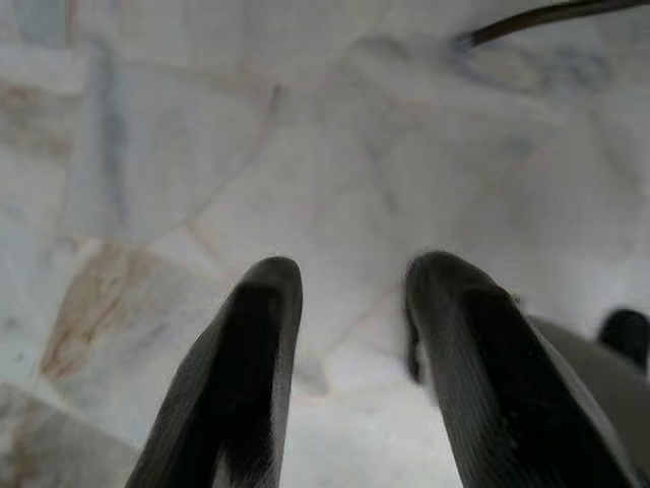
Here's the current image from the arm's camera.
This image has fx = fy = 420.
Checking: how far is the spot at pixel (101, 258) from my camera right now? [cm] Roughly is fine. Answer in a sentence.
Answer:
That's 74 cm.
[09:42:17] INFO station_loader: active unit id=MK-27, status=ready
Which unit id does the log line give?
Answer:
The log line gives the unit id MK-27.
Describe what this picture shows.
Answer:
Two dark gripper fingers reach over a pale, marble-like stone surface with brownish and grey patches, with a dark cable-like object at the top right and a blurry light-coloured object with a dark part at the lower right.
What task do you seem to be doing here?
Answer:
It isn't clear, as my gripper is just open above a bare patch of stone surface.
